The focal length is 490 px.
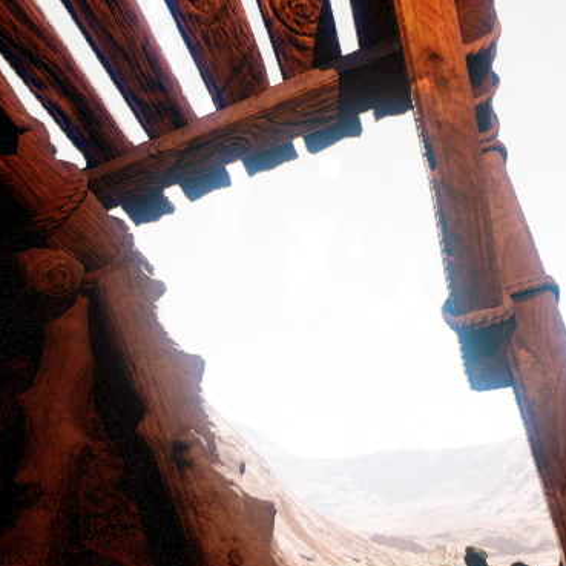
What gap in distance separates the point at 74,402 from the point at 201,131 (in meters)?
1.80

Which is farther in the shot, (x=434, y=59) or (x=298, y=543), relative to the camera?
(x=298, y=543)

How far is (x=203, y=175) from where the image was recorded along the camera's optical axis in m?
3.36

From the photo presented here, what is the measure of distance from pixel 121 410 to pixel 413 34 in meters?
2.46

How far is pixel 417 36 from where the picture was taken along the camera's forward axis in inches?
83.8

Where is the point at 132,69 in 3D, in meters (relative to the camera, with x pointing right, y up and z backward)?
(-0.84, 1.14, -2.78)

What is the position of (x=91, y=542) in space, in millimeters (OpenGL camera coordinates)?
(-1033, -1398, -2357)

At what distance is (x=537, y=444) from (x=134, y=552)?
1.93 m

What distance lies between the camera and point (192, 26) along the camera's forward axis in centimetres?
266

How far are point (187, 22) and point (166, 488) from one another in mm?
2315

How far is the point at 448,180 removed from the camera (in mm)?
2221

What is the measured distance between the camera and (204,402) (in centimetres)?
254

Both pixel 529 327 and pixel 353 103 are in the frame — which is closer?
pixel 529 327

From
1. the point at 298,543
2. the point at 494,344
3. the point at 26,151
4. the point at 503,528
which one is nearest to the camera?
the point at 494,344

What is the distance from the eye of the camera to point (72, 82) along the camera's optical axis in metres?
2.76

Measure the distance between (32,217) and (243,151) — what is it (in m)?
1.30

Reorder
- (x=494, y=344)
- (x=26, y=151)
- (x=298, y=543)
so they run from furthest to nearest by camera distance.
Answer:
1. (x=298, y=543)
2. (x=26, y=151)
3. (x=494, y=344)

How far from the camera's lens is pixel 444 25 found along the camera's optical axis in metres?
2.11

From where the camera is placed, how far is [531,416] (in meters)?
2.16

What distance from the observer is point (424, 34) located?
2124 mm

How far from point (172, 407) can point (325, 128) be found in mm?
1816

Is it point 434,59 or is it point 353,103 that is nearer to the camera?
point 434,59

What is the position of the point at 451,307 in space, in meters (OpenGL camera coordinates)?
(0.77, -0.14, -2.47)
